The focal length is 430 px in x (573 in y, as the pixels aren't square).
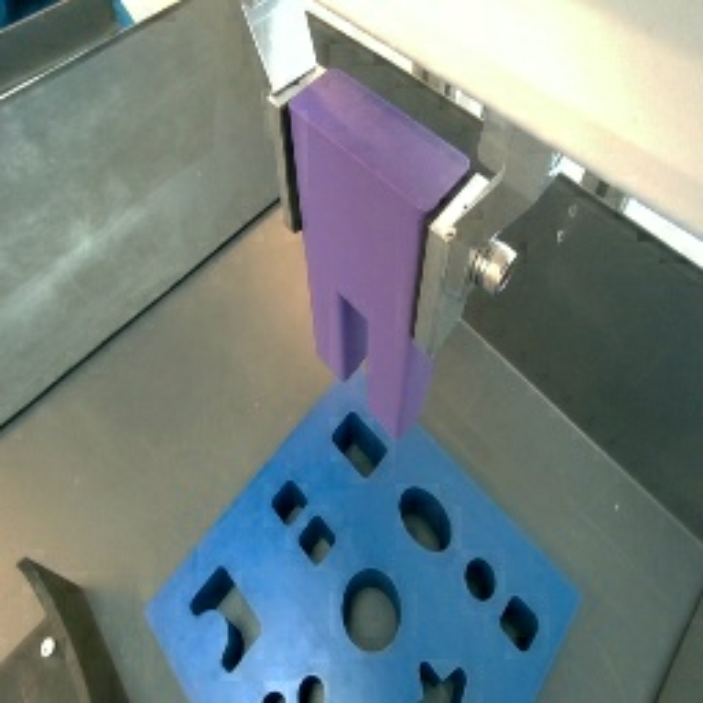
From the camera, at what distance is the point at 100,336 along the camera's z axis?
478mm

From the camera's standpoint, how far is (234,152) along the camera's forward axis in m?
0.544

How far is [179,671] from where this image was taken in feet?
0.974

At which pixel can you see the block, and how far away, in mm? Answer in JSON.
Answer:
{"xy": [372, 234], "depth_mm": 126}

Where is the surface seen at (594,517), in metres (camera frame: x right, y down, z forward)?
(0.224, 0.112, 0.379)

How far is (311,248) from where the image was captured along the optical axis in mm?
157

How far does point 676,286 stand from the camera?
296 millimetres

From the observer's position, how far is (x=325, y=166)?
127 millimetres

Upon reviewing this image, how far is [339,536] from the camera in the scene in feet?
1.091

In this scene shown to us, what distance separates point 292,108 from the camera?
126mm

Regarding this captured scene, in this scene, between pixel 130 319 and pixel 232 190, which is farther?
pixel 232 190

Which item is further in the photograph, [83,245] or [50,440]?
[83,245]

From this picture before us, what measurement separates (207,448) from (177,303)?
0.153 meters

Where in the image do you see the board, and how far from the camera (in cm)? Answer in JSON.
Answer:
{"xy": [385, 564], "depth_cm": 32.2}

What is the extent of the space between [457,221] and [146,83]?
468 millimetres

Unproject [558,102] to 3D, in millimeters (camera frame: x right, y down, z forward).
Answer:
(35, -30, 69)

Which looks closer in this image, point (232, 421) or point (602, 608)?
point (602, 608)

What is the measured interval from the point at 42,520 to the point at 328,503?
276 mm

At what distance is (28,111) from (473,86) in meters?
0.482
